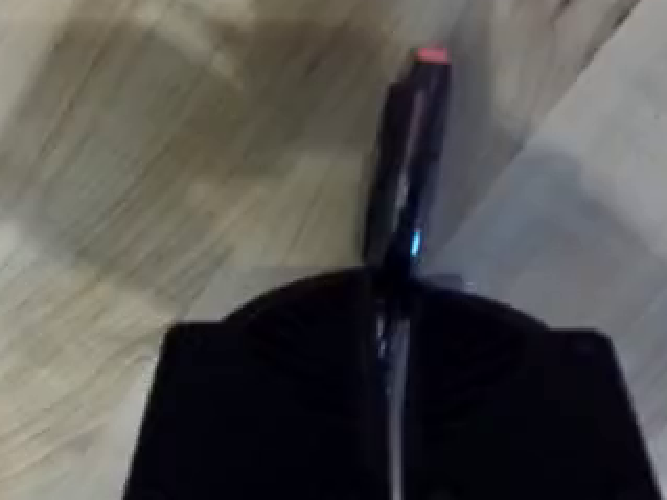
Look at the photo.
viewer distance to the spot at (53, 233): 0.203 meters.
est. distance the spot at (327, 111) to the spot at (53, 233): 0.078 meters.
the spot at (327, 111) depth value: 0.192 meters.
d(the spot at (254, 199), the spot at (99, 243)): 0.042 meters.
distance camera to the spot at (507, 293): 0.210 meters.
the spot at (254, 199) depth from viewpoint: 0.200 meters.
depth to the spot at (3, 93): 0.191 meters.
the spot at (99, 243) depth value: 0.204 meters.
